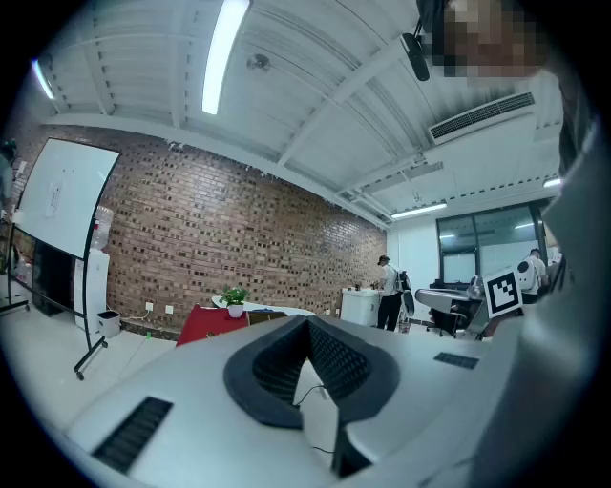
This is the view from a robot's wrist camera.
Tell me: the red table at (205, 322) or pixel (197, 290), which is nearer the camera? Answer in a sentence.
Between the red table at (205, 322) and pixel (197, 290), the one more in the foreground is the red table at (205, 322).
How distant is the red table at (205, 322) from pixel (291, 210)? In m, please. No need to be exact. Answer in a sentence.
The real-world distance between pixel (291, 210) and the red table at (205, 322) is approximately 2.18 m.
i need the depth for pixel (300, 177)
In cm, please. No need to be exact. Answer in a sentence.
Seen from the camera, pixel (300, 177) lies at a depth of 275 cm.
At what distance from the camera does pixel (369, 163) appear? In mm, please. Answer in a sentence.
Pixel (369, 163) appears at a camera distance of 2485 mm.
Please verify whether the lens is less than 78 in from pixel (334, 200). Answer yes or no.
No
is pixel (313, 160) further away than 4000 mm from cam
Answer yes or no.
No
